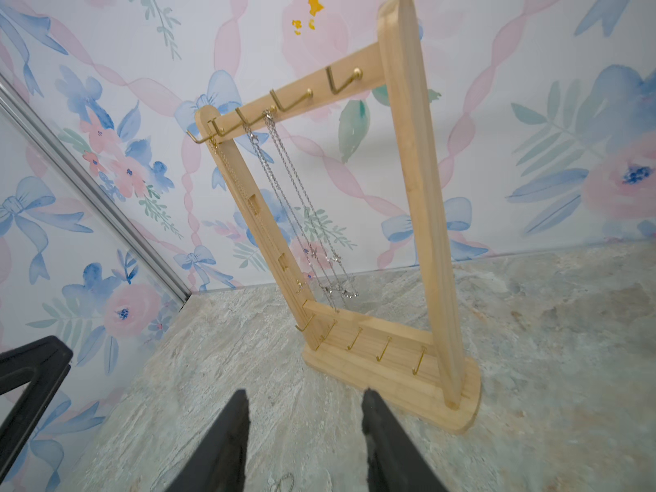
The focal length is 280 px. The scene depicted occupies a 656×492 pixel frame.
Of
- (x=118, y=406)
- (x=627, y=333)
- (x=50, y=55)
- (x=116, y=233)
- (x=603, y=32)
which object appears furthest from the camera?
(x=116, y=233)

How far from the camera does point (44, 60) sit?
463 millimetres

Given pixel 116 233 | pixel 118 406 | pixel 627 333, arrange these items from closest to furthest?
pixel 627 333 < pixel 118 406 < pixel 116 233

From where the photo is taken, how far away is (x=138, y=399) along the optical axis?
1.777ft

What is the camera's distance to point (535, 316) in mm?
382

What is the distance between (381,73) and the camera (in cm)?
16.9

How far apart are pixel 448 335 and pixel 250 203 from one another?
0.831 ft

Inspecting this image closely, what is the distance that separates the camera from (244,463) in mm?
88

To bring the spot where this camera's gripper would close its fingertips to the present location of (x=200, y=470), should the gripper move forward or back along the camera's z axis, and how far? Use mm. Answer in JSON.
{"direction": "back", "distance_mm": 35}

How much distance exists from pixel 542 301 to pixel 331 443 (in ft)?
1.093

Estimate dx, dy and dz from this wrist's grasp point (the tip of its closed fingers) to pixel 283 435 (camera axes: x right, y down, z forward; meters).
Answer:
(-0.058, 0.198, 0.289)

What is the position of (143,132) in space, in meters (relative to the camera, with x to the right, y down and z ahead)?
(-0.360, -0.206, 0.510)

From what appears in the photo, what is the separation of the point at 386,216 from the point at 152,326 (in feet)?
2.239

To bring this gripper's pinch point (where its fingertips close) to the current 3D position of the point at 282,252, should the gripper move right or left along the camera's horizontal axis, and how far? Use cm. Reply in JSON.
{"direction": "left", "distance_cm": 5.9}

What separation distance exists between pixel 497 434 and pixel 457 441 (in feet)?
0.134

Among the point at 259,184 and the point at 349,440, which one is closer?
the point at 349,440

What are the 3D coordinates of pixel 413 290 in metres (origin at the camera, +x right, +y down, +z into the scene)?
(0.145, 0.071, 0.489)

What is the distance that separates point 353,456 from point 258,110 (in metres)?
0.374

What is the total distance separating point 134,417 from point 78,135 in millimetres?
555

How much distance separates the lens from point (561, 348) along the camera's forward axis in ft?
1.125

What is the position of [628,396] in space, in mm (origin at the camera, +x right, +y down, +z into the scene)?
(294, 137, 292)

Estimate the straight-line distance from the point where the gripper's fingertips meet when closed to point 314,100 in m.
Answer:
0.186

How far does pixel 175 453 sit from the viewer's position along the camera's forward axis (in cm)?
42.2

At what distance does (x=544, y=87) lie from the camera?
0.349m

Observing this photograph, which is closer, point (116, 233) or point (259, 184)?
point (259, 184)

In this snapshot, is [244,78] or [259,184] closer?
[244,78]

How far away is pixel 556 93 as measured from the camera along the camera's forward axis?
0.350 metres
